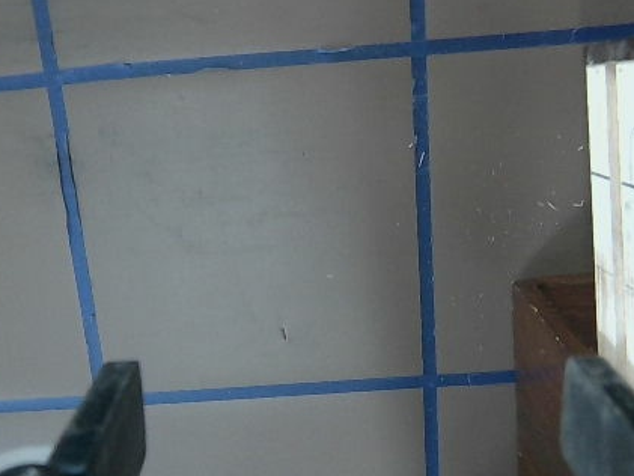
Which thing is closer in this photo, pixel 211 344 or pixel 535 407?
pixel 535 407

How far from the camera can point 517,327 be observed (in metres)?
0.488

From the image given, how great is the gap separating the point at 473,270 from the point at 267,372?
163 millimetres

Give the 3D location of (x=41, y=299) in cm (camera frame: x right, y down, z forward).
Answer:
(-19.3, 4.3, 49.3)

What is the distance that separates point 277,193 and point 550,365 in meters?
0.200

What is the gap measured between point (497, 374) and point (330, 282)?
0.453 ft

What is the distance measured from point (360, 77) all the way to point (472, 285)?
0.534ft

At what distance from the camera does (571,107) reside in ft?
1.501

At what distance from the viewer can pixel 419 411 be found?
520mm

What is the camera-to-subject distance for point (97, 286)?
49.0 centimetres

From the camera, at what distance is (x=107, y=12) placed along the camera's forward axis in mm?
437

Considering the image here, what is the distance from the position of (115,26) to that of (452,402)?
349mm

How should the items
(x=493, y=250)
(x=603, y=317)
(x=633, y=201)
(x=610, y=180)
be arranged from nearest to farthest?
(x=633, y=201)
(x=610, y=180)
(x=603, y=317)
(x=493, y=250)

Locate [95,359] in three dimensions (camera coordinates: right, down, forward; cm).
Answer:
(-15.8, 8.7, 50.6)

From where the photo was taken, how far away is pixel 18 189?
47.0cm

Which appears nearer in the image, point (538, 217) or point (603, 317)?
point (603, 317)

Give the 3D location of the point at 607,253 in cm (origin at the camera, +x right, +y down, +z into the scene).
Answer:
(14.7, 0.8, 35.9)

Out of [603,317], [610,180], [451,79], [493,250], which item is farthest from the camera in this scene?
[493,250]

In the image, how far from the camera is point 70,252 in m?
0.483

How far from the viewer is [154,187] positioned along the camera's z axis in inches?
18.51

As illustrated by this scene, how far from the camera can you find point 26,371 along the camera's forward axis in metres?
0.509

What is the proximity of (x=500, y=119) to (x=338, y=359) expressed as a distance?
0.657 feet

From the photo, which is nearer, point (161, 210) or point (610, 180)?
point (610, 180)
